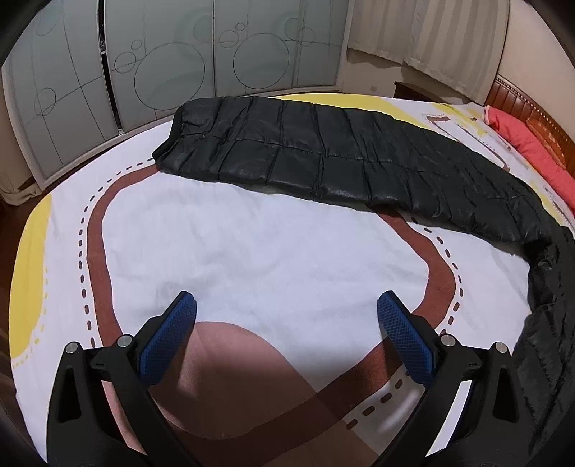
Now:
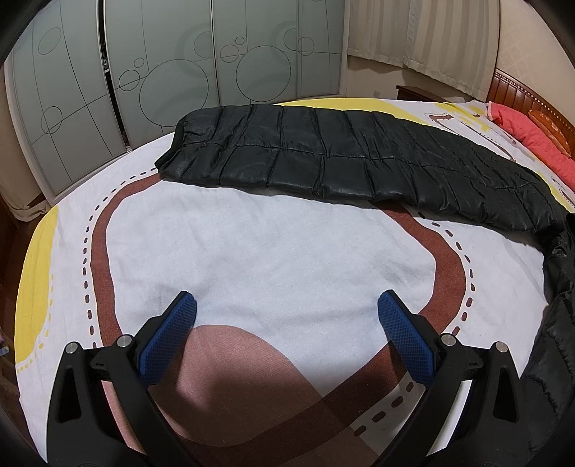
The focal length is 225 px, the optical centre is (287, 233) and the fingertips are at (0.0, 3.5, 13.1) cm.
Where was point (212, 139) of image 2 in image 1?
[211, 131]
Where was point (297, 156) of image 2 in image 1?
[296, 155]
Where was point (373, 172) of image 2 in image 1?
[370, 175]
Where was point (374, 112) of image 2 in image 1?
[373, 112]
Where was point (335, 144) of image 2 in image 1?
[334, 144]
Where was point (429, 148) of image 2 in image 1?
[426, 153]
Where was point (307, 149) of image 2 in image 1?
[307, 148]
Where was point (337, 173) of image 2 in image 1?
[335, 174]
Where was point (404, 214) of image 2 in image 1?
[398, 218]
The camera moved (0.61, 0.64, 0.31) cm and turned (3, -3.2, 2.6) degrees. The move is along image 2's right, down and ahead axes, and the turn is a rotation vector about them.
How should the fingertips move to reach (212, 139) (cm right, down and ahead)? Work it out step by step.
In image 1: (211, 131)
Lens distortion: too large to triangulate
Depth by eye ≈ 18.2 cm
Right of the camera ≈ -6.8 cm
Down from the camera ≈ -8.5 cm
From the fingertips = (right, down, depth) − fingertips = (-6.8, -8.5, 18.2) − (0.0, 3.5, 13.1) = (-6.8, -12.0, 5.1) cm
Would the fingertips close on that exact spot? no
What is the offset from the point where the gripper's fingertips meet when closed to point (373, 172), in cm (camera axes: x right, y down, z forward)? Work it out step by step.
In image 1: (370, 175)
Lens distortion: small
Without the rotation = (370, 175) rotated by (-3, 3.2, -2.6) degrees = (381, 182)
Shift in y = 182 − 172 = 10 px
Pixels from centre = 182 − 233 = -51 px
Depth = (focal length × move down − pixels from centre × move ahead) ÷ shift = (225 × 0.64 − (-51) × 0.31) ÷ 10 = (144 − (-15.81)) ÷ 10 = 159.81 ÷ 10 = 16.0 cm
Right of the camera ≈ 6.6 cm
Down from the camera ≈ -4.7 cm
From the fingertips = (right, down, depth) − fingertips = (6.6, -4.7, 16.0) − (0.0, 3.5, 13.1) = (6.6, -8.2, 2.9) cm
Would the fingertips close on that exact spot? no
